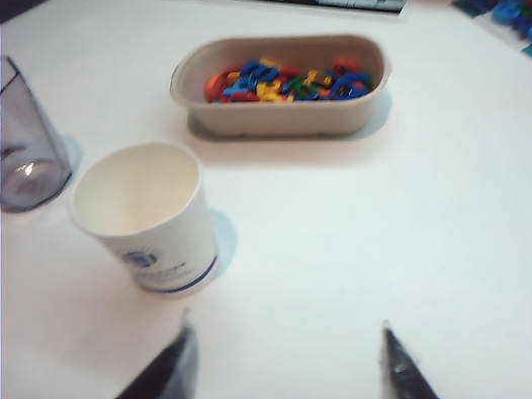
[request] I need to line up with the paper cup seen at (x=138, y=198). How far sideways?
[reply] Left by 0.121 m
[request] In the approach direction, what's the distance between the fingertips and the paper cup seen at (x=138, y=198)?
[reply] 0.179 m
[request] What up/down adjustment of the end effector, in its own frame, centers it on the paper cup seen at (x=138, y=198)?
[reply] Down by 0.102 m
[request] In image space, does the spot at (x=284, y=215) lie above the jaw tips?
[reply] Yes
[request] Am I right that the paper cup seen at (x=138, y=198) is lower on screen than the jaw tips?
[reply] No
